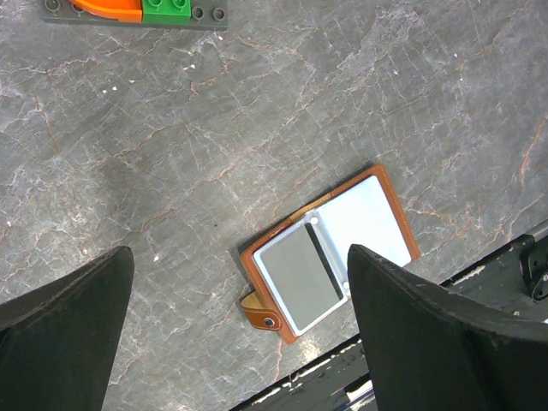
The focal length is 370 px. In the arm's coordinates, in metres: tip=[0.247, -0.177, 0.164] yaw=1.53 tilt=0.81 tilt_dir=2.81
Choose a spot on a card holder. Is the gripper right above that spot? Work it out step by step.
Card holder: pixel (266, 318)
Where the gripper would land: (184, 209)
Error right in the image ~ 0.065 m
Error up in the image ~ -0.094 m
Image right, in the arm's axes = (cos(yaw), sin(yaw)) = (cos(1.53), sin(1.53)) = (0.041, 0.999)
Image up, in the arm's axes = (-sin(yaw), cos(yaw)) = (-0.999, 0.041)
Move = error right * image right + error up * image up = 0.065 * (0.041, 0.999) + (-0.094) * (-0.999, 0.041) = (0.097, 0.061) m
Goal = tip + move = (0.247, -0.177) + (0.097, 0.061) = (0.344, -0.116) m
Distance to move = sqrt(0.097**2 + 0.061**2) = 0.115 m
Lined up (within 0.02 m)? 0.115 >= 0.02, so no
